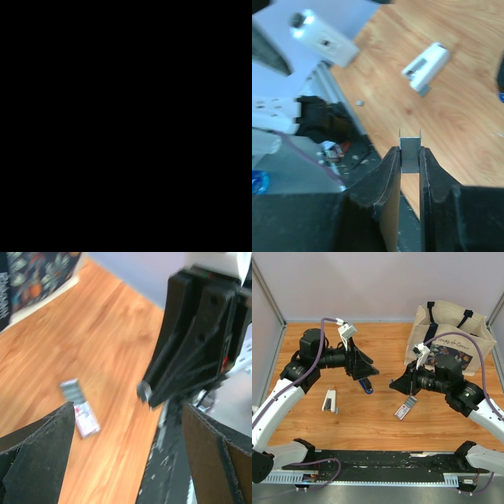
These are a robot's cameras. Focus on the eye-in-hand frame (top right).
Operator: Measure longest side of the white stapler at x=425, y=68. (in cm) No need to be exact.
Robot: Roughly 10 centimetres.
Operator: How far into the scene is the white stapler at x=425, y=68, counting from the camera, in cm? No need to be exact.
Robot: Roughly 47 centimetres.
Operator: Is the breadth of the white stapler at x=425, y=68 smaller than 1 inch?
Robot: No.
